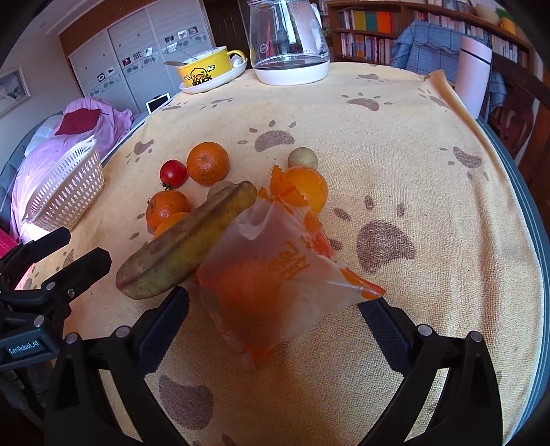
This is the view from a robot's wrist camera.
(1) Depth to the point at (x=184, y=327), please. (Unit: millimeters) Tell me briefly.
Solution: From the viewpoint of this photo, the point at (x=184, y=327) is 118 millimeters away.
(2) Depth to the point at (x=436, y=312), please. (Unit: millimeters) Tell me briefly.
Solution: The point at (x=436, y=312) lies at roughly 95 millimeters from the camera.
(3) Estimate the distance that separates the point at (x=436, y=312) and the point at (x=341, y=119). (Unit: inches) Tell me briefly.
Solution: The straight-line distance between the point at (x=436, y=312) and the point at (x=341, y=119) is 8.7 inches.
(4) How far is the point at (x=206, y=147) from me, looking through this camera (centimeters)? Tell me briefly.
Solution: In camera coordinates, the point at (x=206, y=147) has a depth of 17.5 centimeters.
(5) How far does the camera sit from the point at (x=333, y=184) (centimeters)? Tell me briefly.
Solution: The point at (x=333, y=184) appears at a camera distance of 16.8 centimeters.
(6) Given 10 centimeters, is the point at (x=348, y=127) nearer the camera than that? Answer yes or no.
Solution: no
